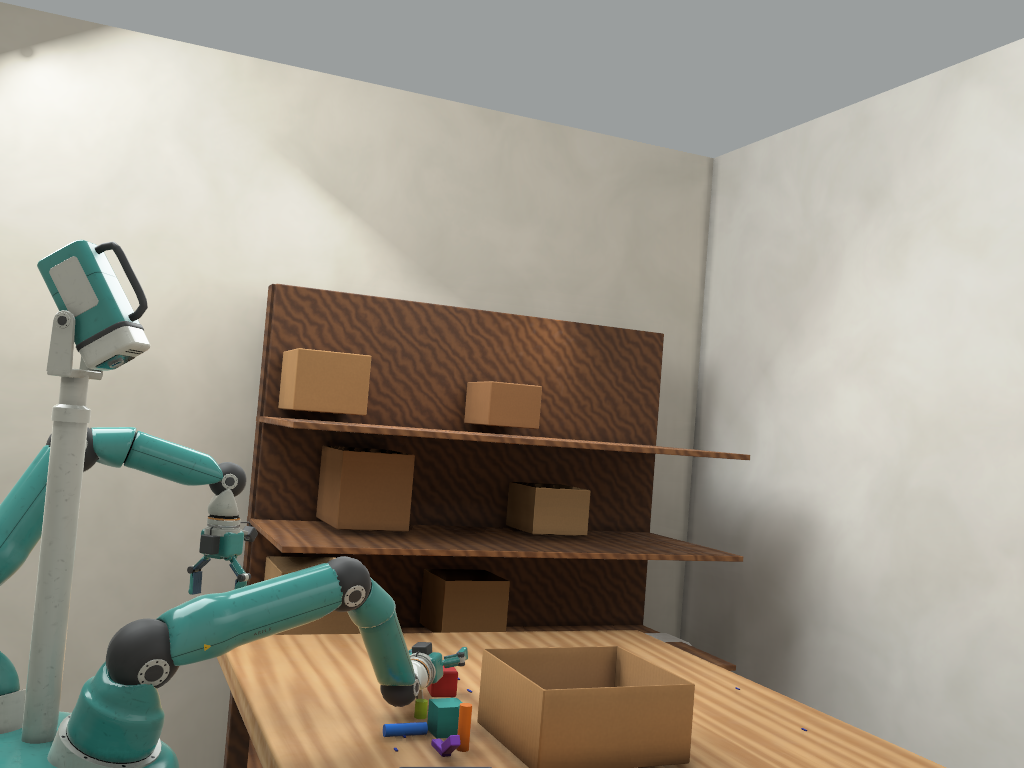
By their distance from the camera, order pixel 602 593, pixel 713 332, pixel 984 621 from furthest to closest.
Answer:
1. pixel 713 332
2. pixel 602 593
3. pixel 984 621

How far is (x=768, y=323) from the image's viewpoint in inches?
134.30

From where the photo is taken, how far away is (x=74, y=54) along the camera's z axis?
2.906 m

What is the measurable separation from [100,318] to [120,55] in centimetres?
179.9

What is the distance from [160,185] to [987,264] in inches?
96.71

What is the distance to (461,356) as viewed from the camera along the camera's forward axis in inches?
126.85

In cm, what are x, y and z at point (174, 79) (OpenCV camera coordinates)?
(-107.4, -96.9, 302.0)

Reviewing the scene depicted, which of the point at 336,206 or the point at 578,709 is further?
the point at 336,206

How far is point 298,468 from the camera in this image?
9.852 ft

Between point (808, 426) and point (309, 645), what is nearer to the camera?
point (309, 645)

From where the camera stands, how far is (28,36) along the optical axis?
2857 mm

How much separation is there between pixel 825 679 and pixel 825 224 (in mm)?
1479

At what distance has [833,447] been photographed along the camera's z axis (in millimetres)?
3052

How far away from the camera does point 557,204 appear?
11.641 feet

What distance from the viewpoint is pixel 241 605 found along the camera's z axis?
1508 millimetres

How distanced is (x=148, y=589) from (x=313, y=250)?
1209 millimetres

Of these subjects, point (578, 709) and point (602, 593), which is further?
point (602, 593)

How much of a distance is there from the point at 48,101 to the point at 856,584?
2866 mm

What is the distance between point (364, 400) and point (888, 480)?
5.180 ft

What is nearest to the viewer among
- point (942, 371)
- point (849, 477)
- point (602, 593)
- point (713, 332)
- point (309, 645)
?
point (309, 645)

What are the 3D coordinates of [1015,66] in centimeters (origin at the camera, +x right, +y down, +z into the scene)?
(135.2, -85.2, 254.9)

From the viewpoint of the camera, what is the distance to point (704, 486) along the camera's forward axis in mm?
3681

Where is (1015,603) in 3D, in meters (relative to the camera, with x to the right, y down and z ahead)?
(1.275, 0.556, 2.405)
